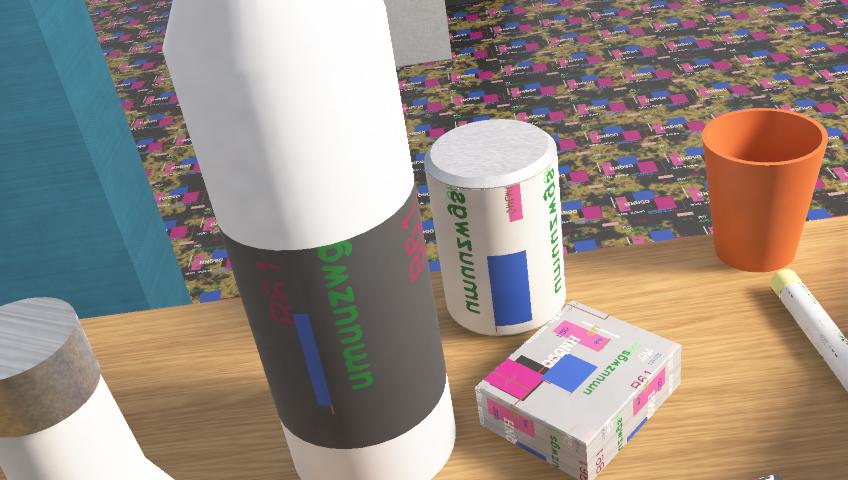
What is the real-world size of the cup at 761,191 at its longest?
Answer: 98 millimetres
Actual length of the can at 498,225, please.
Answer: 125 millimetres
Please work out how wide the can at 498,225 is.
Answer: 72 millimetres
